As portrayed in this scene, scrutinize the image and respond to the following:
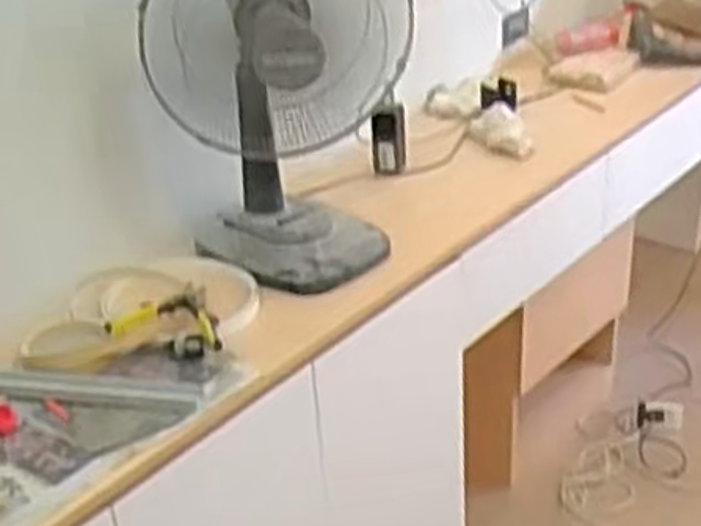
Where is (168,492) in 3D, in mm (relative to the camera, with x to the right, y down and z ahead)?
(-258, 327, 1582)

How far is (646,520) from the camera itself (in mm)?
2554

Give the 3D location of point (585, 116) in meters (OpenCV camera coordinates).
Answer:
(0.515, -0.315, 2.480)

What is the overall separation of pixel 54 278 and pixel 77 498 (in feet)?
1.783

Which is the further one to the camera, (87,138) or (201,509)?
(87,138)

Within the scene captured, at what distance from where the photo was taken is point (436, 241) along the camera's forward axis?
6.677 ft

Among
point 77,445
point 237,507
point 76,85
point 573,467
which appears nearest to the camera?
point 77,445

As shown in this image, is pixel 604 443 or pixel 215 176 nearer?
pixel 215 176

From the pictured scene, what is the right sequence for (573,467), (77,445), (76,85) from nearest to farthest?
1. (77,445)
2. (76,85)
3. (573,467)

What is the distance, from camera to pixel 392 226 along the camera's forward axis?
79.94 inches

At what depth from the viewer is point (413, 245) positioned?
2001mm

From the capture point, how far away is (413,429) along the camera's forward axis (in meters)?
2.049

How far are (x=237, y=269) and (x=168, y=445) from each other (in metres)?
0.423

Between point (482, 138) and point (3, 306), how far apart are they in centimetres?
100.0

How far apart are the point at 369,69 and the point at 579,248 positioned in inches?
34.41

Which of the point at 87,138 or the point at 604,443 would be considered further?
the point at 604,443

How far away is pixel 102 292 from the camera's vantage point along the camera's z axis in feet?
6.178

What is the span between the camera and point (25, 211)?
187.2 cm

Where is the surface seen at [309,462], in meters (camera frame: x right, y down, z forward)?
(-0.066, 0.326, 1.816)

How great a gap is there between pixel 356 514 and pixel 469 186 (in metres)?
0.663

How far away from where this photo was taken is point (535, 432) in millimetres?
2775

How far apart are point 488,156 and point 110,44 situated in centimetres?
78.2

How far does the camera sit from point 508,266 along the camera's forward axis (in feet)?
7.252
